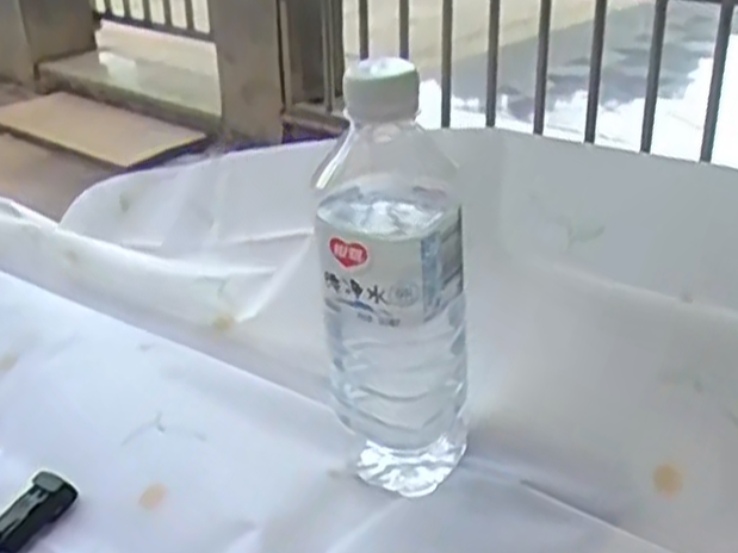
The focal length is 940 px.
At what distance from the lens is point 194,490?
0.46 meters

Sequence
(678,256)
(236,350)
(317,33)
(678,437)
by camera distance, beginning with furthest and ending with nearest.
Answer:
1. (317,33)
2. (236,350)
3. (678,256)
4. (678,437)

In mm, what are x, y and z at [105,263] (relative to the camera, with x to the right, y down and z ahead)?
(-182, -9, 656)

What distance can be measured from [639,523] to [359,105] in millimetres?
233

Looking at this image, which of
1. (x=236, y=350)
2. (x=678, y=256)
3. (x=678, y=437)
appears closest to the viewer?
(x=678, y=437)

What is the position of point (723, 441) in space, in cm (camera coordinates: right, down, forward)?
(16.3, 7.6, 42.8)

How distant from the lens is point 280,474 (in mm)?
478

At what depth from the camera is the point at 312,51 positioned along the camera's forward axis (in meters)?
2.31

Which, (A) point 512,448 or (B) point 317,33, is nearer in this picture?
(A) point 512,448

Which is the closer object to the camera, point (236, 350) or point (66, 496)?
point (66, 496)

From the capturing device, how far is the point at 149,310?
0.64m

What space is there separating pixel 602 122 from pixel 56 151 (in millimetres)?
1437

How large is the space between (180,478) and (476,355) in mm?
165

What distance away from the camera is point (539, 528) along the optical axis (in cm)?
43.4

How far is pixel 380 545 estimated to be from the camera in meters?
0.43

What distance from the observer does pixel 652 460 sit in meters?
0.45

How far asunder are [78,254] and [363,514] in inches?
12.51

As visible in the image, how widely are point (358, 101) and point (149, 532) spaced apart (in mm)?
225

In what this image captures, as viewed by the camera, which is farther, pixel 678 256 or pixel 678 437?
pixel 678 256

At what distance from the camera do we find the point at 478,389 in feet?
1.65

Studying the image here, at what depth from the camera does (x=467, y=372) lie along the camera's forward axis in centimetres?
50.6

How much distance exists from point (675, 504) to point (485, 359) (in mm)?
122

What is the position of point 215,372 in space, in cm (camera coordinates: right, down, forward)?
(-9.0, 5.6, 55.6)
